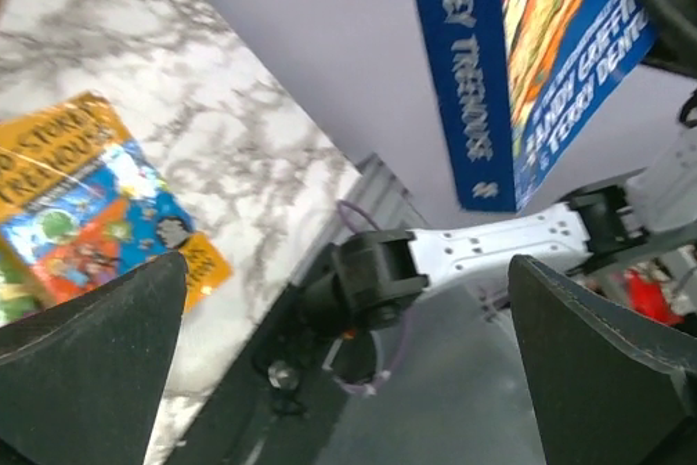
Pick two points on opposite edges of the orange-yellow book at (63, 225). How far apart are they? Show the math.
Actual size ~ 12.8 cm
Edge pixels: (16, 260), (147, 163)
Size in pixels = sqrt((147 - 16)**2 + (260 - 163)**2) = 163 px
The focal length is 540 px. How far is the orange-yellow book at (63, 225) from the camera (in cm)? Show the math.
Distance from the camera = focal length * actual size / size in pixels = 540 * 12.8 / 163 = 42.4 cm
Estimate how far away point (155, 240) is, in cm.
44.4
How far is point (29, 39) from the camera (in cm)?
50.7
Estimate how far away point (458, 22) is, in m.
0.14
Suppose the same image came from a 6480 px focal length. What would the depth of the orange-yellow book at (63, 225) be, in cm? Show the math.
Distance from the camera = focal length * actual size / size in pixels = 6480 * 12.8 / 163 = 508.9 cm
